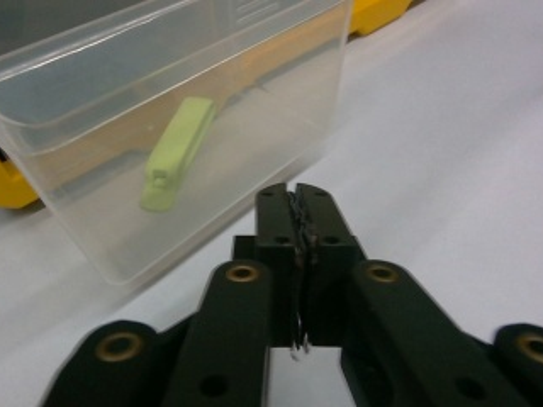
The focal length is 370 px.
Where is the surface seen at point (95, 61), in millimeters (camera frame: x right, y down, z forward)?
(-32, -26, 66)

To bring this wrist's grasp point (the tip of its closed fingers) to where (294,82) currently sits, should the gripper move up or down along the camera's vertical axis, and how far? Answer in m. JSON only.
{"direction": "up", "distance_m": 0.050}

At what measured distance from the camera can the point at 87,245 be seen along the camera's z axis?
0.102 metres

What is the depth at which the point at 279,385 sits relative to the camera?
0.120m

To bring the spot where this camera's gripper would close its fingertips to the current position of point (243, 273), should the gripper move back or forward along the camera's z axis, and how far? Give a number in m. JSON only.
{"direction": "back", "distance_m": 0.039}

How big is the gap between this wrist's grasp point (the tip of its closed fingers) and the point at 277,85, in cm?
4.8

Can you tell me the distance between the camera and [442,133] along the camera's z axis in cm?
20.4

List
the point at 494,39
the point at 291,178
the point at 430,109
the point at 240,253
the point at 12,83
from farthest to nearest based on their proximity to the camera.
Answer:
the point at 494,39, the point at 430,109, the point at 291,178, the point at 240,253, the point at 12,83

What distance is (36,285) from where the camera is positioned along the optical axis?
0.146 metres

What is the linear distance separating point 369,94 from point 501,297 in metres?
0.140

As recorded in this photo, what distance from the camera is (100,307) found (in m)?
0.139

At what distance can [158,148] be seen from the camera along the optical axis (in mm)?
99

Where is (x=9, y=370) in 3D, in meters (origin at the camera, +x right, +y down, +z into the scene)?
(-0.092, 0.058, 0.124)

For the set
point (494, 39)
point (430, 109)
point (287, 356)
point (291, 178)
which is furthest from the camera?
point (494, 39)

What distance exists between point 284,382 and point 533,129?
0.618ft

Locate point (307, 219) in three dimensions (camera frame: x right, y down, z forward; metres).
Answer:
(0.009, 0.004, 0.089)

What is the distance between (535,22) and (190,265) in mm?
316

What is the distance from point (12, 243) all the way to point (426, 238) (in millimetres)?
182

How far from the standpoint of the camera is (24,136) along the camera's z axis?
0.063 metres

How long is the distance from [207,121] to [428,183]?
0.389 feet

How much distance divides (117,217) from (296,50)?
75 mm

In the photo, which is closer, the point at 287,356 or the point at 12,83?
the point at 12,83

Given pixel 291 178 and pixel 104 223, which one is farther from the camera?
pixel 291 178

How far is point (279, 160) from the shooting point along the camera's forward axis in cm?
15.5

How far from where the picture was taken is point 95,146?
8.4cm

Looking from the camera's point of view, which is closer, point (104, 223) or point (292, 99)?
point (104, 223)

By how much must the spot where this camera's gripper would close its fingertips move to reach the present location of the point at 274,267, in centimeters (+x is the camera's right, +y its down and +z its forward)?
(-0.4, 0.6, -3.4)
